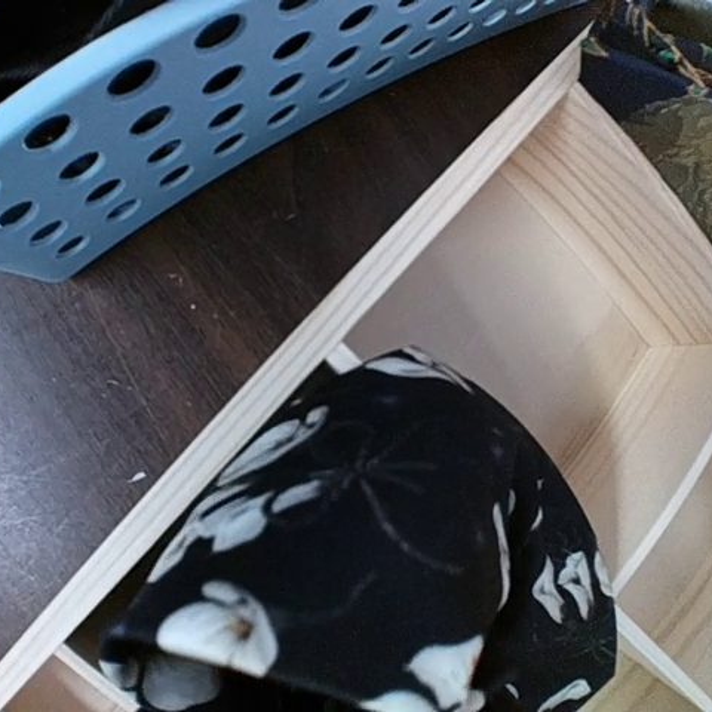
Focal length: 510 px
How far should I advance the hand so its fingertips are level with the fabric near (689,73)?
4.3 centimetres
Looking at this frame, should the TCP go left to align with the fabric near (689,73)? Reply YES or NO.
NO
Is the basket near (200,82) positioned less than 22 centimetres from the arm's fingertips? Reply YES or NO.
YES
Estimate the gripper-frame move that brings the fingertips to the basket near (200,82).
2.2 centimetres to the left, 9.9 centimetres up and 2.4 centimetres forward
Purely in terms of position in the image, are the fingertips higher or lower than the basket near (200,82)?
lower
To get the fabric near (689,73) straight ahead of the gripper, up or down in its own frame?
up
